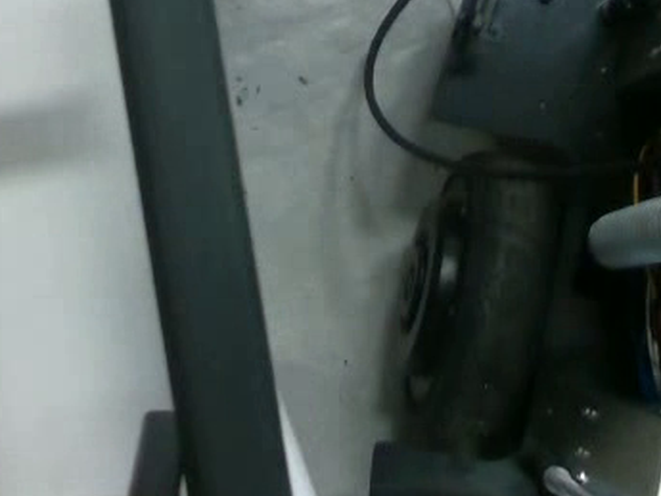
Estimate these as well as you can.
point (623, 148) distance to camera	26.8 in.
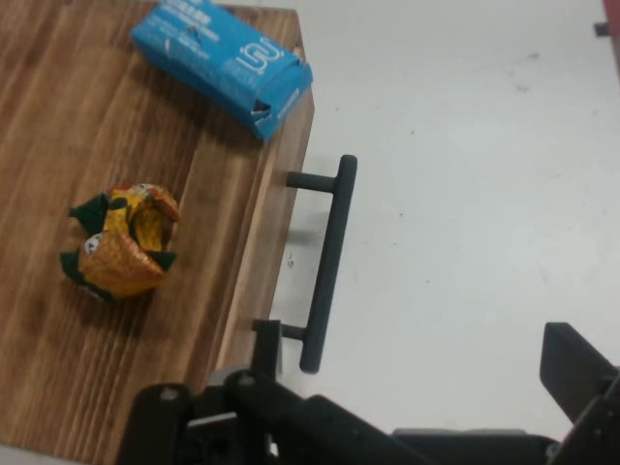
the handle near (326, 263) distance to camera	17.8 in.
